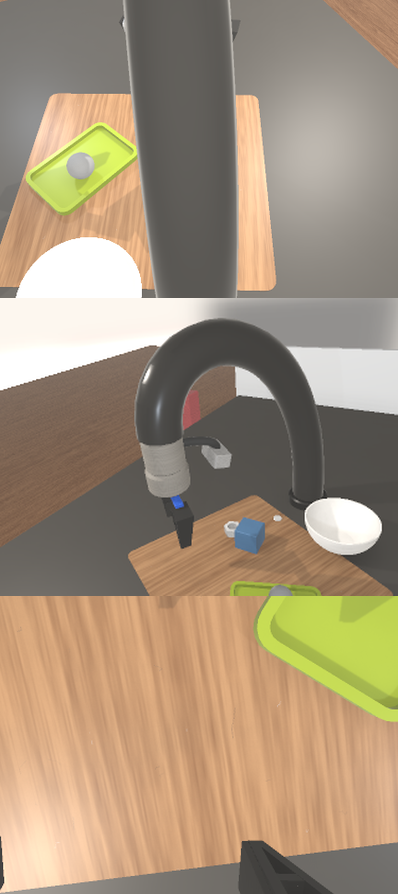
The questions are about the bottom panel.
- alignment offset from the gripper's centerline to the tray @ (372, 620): 0.13 m right / 0.08 m up
